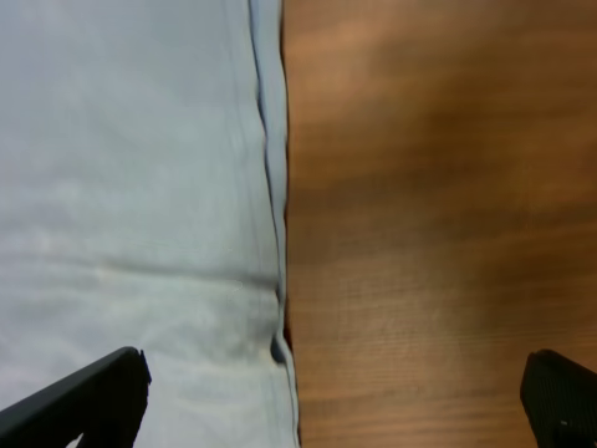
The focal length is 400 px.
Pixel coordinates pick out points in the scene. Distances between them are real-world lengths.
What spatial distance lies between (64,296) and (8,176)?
2.67 inches

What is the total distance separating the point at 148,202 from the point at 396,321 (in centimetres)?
12.7

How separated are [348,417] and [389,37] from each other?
7.25 inches

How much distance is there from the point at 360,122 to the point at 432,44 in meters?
0.037

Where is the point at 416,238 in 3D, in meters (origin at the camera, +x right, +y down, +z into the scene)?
(0.049, 0.006, 0.166)

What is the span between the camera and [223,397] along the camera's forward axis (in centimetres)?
22.9

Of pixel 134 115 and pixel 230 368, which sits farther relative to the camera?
pixel 230 368

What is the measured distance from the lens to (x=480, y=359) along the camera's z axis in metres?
0.180

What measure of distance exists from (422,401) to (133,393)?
153 millimetres

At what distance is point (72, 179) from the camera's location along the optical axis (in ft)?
0.649

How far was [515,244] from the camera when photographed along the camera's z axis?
0.156m

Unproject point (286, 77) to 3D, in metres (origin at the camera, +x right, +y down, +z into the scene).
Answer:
(-0.004, -0.056, 0.155)

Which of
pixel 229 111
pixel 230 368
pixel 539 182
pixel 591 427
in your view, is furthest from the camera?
pixel 230 368

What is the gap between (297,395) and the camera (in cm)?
21.5

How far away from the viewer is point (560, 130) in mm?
136

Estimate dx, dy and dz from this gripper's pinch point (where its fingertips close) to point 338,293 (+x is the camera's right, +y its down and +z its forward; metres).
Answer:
(0.010, -0.003, 0.091)

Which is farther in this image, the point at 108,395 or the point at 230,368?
the point at 230,368

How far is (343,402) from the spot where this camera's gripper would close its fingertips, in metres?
0.131

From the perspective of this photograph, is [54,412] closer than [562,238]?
Yes

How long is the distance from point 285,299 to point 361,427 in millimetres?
86

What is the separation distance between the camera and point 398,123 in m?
0.150

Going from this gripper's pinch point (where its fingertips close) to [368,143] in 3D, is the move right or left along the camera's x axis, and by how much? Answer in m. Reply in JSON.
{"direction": "right", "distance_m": 0.019}

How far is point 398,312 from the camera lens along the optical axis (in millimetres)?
181

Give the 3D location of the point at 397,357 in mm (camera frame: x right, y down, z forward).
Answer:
(48, 64, 191)

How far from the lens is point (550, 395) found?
0.079 m

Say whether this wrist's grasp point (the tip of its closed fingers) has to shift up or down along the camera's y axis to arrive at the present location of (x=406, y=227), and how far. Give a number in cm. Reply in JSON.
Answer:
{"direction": "up", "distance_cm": 3.3}

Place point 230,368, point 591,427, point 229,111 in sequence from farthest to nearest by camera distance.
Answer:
point 230,368 → point 229,111 → point 591,427
